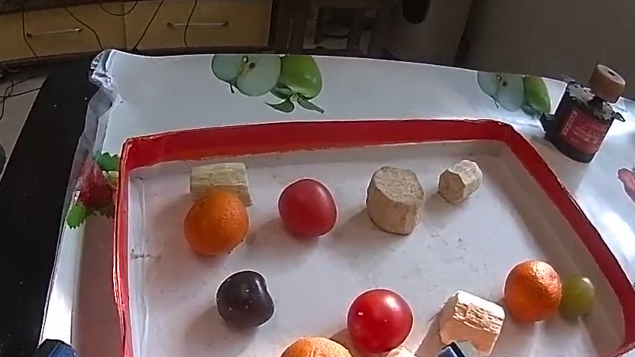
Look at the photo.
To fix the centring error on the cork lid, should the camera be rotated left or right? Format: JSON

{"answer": "right"}

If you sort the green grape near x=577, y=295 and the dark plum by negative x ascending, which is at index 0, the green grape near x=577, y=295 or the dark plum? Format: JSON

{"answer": "the green grape"}

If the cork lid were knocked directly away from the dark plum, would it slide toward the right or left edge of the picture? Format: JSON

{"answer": "right"}

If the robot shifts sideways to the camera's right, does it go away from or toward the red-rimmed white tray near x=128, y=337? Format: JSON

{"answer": "away from"}

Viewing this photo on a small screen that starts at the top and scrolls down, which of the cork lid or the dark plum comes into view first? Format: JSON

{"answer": "the cork lid"}

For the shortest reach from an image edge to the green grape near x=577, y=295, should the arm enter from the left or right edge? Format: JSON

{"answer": "right"}

